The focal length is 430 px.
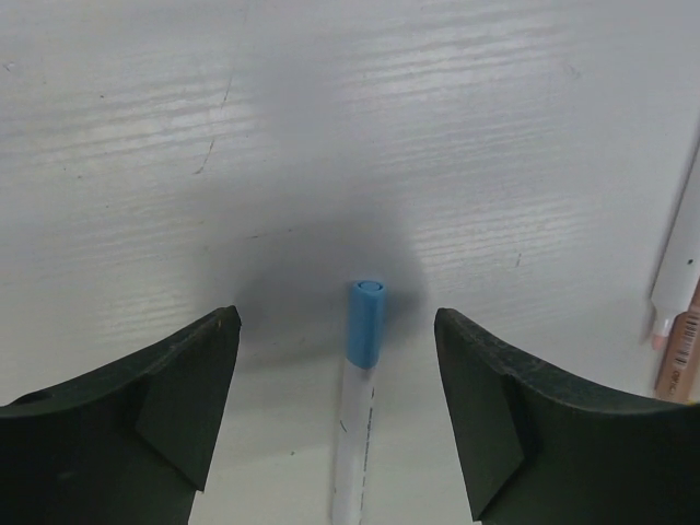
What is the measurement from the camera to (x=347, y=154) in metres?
0.14

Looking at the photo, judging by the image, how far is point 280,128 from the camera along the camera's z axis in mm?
134

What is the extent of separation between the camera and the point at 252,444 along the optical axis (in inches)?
6.86

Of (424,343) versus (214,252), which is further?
(424,343)

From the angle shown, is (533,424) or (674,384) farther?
(674,384)

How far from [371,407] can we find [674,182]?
0.14 meters

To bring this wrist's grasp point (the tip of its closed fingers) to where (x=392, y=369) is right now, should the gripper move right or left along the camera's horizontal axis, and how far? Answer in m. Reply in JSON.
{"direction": "right", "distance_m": 0.021}

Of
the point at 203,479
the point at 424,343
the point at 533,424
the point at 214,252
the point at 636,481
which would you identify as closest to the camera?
the point at 636,481

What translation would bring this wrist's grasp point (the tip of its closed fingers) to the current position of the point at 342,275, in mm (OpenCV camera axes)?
(2, -14, 4)

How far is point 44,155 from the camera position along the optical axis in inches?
5.07

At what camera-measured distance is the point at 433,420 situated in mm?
181

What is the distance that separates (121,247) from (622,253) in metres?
0.18

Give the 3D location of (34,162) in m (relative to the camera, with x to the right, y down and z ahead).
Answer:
(-0.097, -0.032, 0.129)

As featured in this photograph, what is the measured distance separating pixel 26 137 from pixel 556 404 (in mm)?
154

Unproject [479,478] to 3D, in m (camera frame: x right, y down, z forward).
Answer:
(0.030, 0.050, 0.101)

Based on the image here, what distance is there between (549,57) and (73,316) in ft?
0.59

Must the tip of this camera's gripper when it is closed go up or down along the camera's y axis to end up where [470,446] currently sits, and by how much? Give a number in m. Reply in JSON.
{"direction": "down", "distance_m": 0.030}

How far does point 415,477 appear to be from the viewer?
190mm

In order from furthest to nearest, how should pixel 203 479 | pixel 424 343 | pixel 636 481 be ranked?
pixel 424 343
pixel 203 479
pixel 636 481

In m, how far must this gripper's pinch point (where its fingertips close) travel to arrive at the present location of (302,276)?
0.02

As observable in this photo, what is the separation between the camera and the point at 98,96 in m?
0.12

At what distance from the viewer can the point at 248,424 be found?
0.17 metres

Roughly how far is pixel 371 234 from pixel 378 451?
9.6 centimetres

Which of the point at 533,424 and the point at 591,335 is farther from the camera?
the point at 591,335

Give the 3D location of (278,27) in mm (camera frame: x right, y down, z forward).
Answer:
(-22, -70, 124)

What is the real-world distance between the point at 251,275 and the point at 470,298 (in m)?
0.08

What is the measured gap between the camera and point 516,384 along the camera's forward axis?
0.08 m
